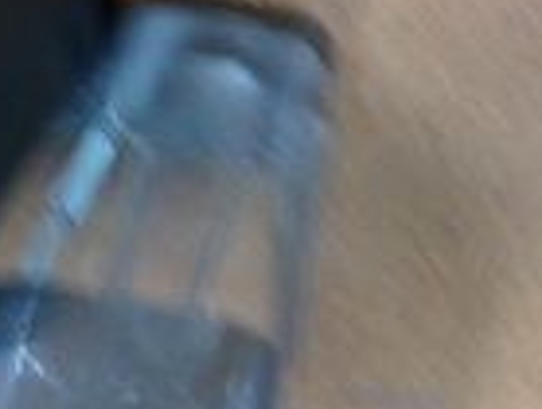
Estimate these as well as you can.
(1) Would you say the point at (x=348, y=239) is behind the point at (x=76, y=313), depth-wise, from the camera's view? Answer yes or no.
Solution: yes
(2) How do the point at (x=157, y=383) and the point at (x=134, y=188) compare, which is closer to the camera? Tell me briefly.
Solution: Pretty sure it's the point at (x=157, y=383).
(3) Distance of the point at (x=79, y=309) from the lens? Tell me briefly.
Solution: 24.1 centimetres, roughly.
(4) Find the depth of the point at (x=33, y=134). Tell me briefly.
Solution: Roughly 31.2 centimetres from the viewpoint.
